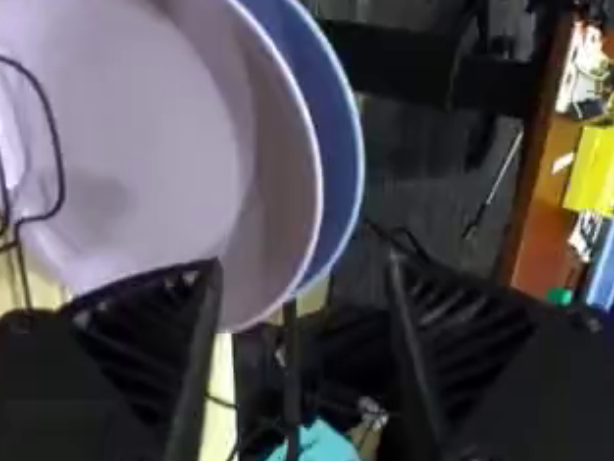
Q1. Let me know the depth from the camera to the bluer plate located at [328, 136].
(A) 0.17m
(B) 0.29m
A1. B

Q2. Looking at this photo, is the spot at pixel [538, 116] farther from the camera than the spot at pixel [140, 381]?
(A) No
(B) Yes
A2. B

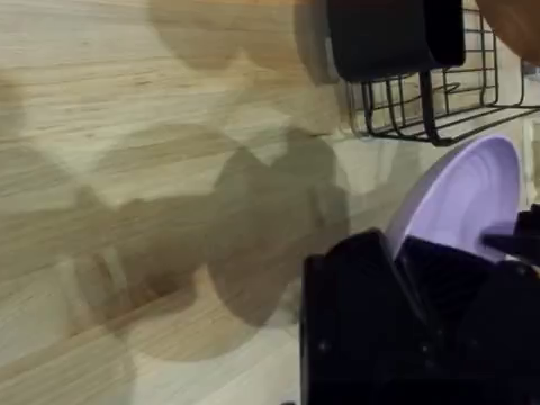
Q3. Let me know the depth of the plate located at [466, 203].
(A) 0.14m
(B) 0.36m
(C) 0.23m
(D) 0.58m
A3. C

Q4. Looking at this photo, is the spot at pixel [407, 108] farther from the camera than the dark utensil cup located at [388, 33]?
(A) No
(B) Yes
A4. B

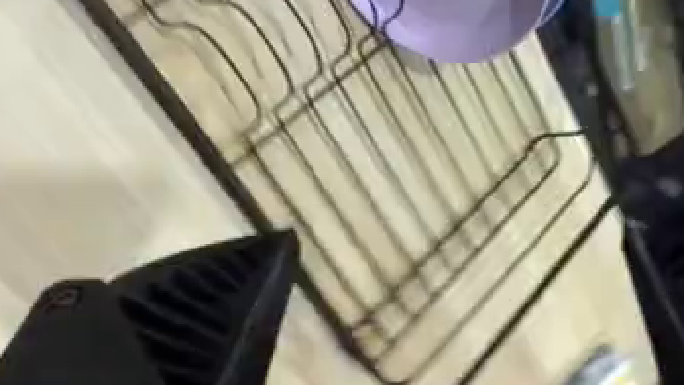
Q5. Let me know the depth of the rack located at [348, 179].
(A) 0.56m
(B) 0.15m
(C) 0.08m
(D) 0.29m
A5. A

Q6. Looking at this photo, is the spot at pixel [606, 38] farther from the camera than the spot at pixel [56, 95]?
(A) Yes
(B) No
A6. A

